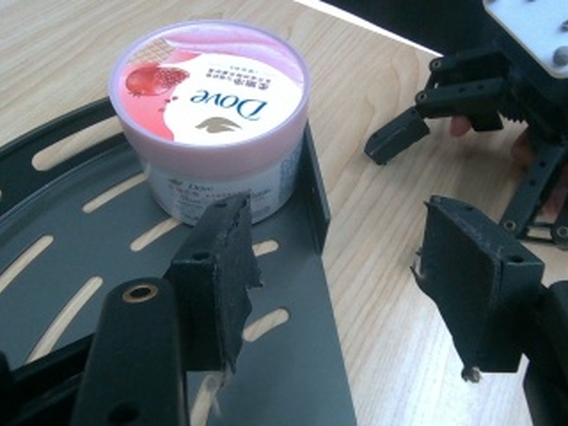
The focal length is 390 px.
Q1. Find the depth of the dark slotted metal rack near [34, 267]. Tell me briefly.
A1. 20.8 cm or so.

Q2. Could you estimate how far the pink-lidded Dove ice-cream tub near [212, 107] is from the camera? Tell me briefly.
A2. Roughly 17.8 cm from the viewpoint.

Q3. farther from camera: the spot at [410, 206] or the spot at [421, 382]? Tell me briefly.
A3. Probably the spot at [410, 206].

